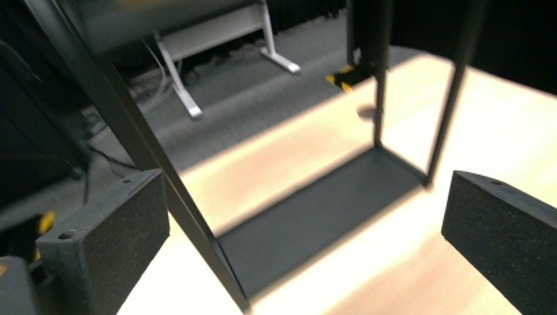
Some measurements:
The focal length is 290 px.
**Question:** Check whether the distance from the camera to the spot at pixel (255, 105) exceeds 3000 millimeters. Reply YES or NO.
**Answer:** NO

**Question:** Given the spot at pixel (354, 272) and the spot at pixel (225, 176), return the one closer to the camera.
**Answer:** The spot at pixel (354, 272)

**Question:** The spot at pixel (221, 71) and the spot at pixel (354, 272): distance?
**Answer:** 2045 millimeters

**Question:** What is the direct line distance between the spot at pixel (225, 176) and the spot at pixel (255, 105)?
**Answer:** 1296 millimeters

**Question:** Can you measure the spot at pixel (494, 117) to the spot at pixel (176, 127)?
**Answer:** 1549 millimeters

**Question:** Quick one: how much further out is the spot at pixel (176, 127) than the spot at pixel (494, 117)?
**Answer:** 1215 millimeters

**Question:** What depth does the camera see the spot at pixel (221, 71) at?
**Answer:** 2149 millimeters

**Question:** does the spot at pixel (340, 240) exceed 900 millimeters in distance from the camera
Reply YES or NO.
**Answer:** NO

